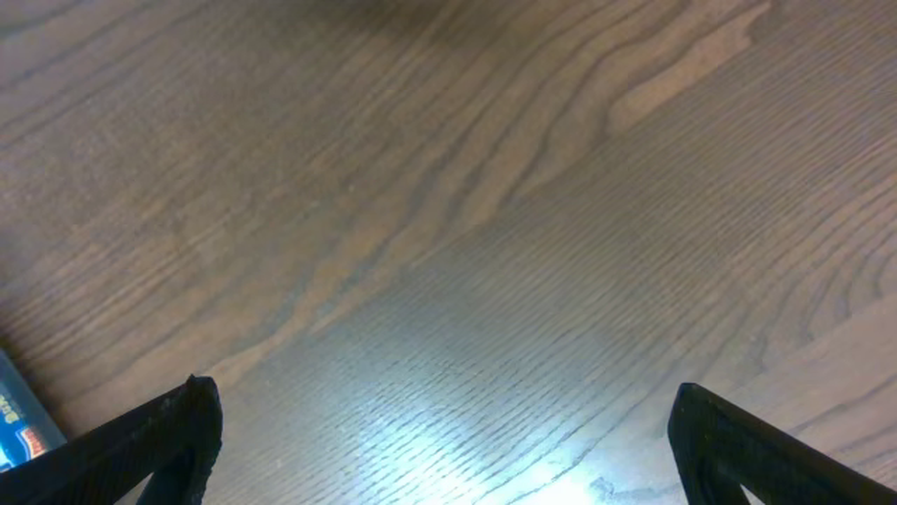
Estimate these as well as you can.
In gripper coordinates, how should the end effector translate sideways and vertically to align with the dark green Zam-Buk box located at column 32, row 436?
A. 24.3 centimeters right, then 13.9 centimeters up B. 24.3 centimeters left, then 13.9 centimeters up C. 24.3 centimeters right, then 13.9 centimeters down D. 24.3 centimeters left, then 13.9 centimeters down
D. 24.3 centimeters left, then 13.9 centimeters down
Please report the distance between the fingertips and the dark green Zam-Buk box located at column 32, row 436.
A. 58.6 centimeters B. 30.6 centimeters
B. 30.6 centimeters
